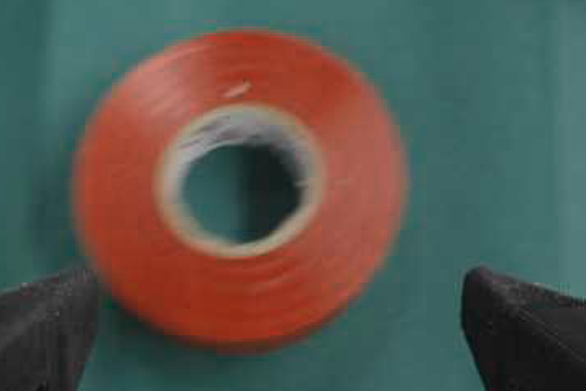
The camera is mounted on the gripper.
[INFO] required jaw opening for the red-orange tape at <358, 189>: 7.5 centimeters
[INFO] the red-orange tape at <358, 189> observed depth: 23.8 centimeters
